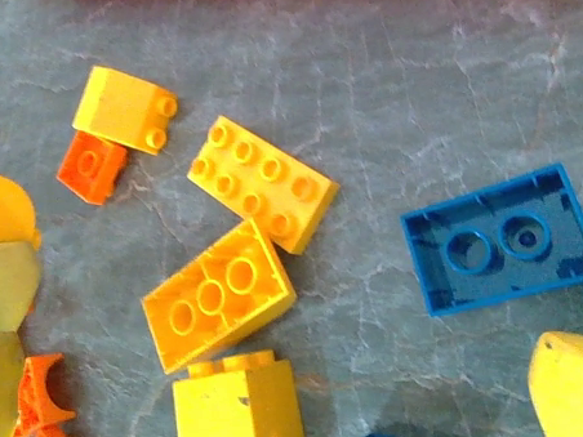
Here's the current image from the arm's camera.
Pretend the robot grabs the blue brick at (x=516, y=239) and brings it to the smaller yellow brick at (x=125, y=110). Does the gripper carry it left or right in the frame? -> left
To reach the smaller yellow brick at (x=125, y=110) in this image, which way should the blue brick at (x=516, y=239) go vertically? -> up
When the smaller yellow brick at (x=125, y=110) is moved over to the blue brick at (x=516, y=239), does it end up farther from the camera or closer to it? -> closer
